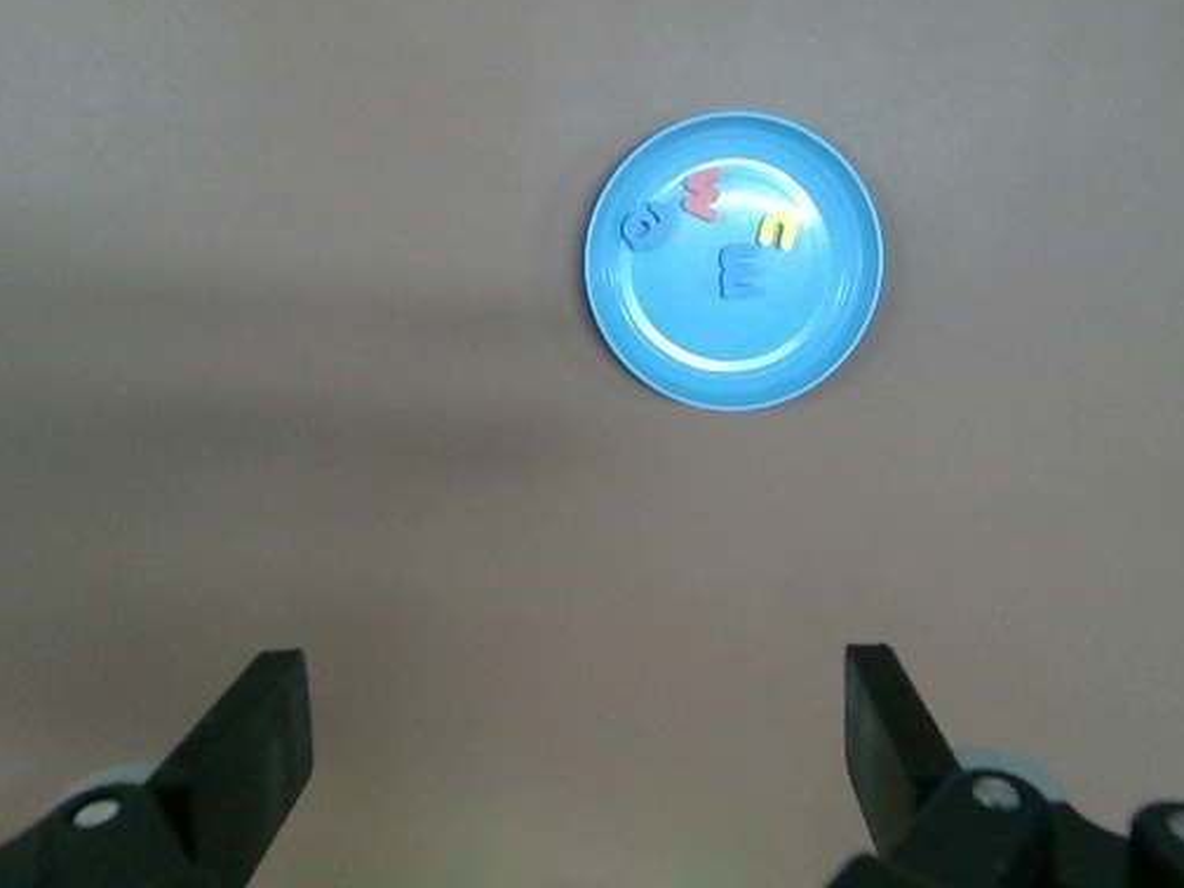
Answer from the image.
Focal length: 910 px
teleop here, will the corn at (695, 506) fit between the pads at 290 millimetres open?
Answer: I don't see any corn in this image.
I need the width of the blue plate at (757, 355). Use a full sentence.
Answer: The span of the blue plate at (757, 355) from edge to edge is 199 millimetres.
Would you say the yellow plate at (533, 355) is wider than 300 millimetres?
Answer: I'd need a view that shows the yellow plate, and this one doesn't.
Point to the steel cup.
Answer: I don't see the steel cup anywhere in the frame.
